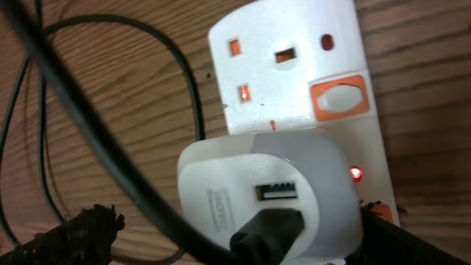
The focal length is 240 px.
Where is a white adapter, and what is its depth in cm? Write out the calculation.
Pixel: (247, 173)
Endpoints: (182, 206), (356, 191)
Size in pixels = sqrt((356 - 182)^2 + (206 - 191)^2) = 175 px
Real size: about 6.2 cm
Depth = focal length * real size / size in pixels = 240 * 6.2 / 175 = 8.5 cm
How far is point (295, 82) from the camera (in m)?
0.101
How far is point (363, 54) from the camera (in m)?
0.096
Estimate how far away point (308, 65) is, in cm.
9.8
